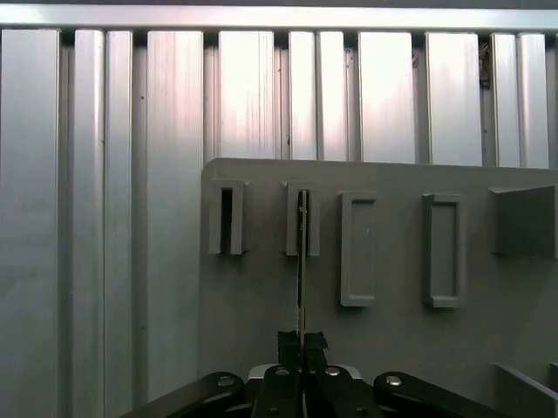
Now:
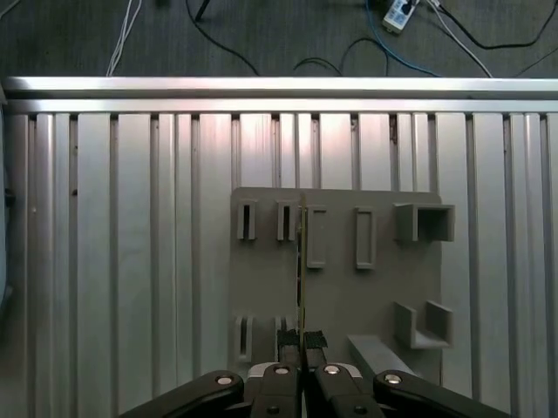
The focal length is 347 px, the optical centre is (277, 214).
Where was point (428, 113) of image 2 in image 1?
[546, 34]
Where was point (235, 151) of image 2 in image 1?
[211, 100]
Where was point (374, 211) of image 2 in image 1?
[463, 201]
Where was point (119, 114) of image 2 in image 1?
[4, 30]
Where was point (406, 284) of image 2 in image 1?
[515, 332]
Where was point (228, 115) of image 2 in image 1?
[199, 34]
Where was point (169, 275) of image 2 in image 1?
[92, 318]
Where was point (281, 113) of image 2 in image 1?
[291, 32]
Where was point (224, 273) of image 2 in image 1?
[190, 315]
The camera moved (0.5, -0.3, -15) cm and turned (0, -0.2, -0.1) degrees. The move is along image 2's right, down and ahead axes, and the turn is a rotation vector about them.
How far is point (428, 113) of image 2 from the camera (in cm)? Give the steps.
Same point in image 1: (546, 34)
Lens distortion: small
Corrected for the turn = (546, 34) rotated by (0, 0.2, 0.1) degrees = (548, 34)
Parallax in x = 548 - 428 = 120 px
Pixels from centre = 548 - 277 = 271 px
Depth = (focal length * move right - pixels from centre * move ahead) / parallax = (347 * 0.5 - 271 * (-15)) / 120 = (173.5 - (-4065)) / 120 = 4238.5 / 120 = 35.3 cm
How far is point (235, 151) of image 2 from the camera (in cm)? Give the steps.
Same point in image 1: (211, 100)
Lens distortion: small
Corrected for the turn = (211, 100) rotated by (0, 0.2, 0.1) degrees = (212, 100)
Parallax in y = 100 - 151 = -51 px
Pixels from centre = 100 - 214 = -114 px
Depth = (focal length * move down - pixels from centre * move ahead) / parallax = (347 * (-0.3) - (-114) * (-15)) / (-51) = (-104.1 - 1710) / (-51) = -1814.1 / (-51) = 35.6 cm
